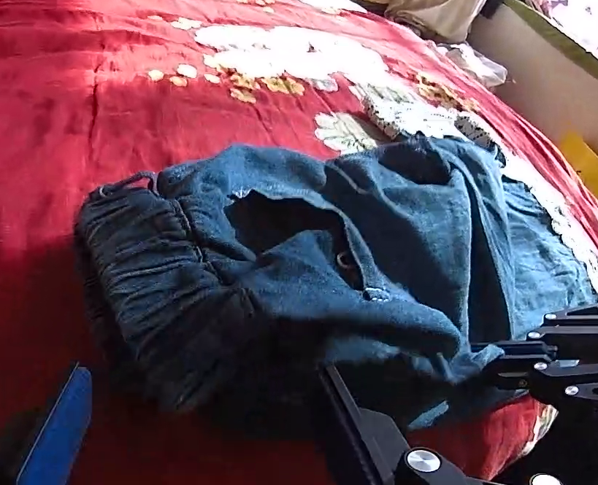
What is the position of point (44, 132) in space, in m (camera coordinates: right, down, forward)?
(-0.165, -0.077, 0.259)

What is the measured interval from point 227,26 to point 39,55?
0.823 ft

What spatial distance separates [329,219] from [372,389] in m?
0.078

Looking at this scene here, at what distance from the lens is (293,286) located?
0.561 ft

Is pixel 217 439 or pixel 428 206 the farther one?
pixel 428 206

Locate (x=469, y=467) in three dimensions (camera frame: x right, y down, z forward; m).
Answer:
(0.116, 0.138, 0.248)

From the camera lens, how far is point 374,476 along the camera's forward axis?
0.077m

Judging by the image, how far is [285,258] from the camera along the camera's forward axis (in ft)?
0.588

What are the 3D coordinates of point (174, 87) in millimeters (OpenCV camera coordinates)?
(-100, -131, 352)

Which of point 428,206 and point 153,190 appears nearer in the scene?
point 153,190

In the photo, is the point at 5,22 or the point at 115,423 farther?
the point at 5,22

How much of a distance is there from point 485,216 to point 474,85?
510mm

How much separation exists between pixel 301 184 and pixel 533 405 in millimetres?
241

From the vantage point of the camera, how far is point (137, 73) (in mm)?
351

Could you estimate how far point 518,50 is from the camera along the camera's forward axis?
177.6cm

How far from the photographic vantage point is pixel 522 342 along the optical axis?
0.242 m

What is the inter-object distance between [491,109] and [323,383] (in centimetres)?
66.9

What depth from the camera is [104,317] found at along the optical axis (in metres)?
0.174

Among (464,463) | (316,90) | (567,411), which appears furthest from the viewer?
(316,90)

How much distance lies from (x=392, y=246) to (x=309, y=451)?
124mm

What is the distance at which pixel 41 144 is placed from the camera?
25.1cm

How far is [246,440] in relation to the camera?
184 millimetres

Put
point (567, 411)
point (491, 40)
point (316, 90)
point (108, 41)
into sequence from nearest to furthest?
point (567, 411) < point (108, 41) < point (316, 90) < point (491, 40)
